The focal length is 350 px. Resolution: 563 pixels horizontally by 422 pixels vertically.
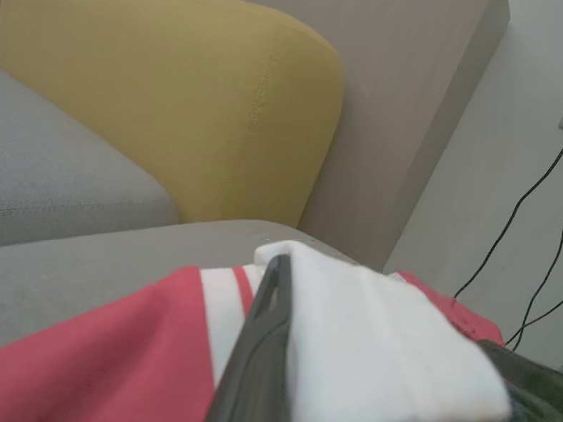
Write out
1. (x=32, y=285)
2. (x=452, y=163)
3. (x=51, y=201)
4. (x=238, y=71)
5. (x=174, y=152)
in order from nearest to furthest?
(x=32, y=285) < (x=51, y=201) < (x=238, y=71) < (x=174, y=152) < (x=452, y=163)

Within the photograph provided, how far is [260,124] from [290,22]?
18.0 cm

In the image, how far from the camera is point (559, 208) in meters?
0.757

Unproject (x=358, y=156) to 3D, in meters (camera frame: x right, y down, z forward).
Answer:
(0.177, -0.124, 0.806)

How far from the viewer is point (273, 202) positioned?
2.470ft

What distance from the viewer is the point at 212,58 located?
61.9 cm

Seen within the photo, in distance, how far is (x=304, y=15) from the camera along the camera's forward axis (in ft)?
2.828

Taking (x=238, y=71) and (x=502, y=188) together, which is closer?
(x=238, y=71)

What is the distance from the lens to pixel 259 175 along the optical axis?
2.188ft

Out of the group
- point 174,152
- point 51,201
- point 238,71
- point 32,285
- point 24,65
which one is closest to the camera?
point 32,285

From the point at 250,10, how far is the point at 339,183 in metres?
0.400

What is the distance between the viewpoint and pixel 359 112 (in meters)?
0.797

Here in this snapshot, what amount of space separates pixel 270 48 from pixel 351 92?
276 mm

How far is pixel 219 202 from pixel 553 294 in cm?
78.6

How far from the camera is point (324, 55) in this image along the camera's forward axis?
68.4 cm

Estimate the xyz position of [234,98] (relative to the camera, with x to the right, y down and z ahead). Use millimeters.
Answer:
(-77, -186, 599)

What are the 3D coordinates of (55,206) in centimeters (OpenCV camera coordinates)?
(-28.4, -0.5, 44.4)

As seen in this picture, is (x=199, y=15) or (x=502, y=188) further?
(x=502, y=188)

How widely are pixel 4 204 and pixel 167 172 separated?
30.1cm

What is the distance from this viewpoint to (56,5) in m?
0.909

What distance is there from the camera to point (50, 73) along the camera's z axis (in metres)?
0.922

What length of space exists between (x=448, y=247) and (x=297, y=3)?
714 millimetres
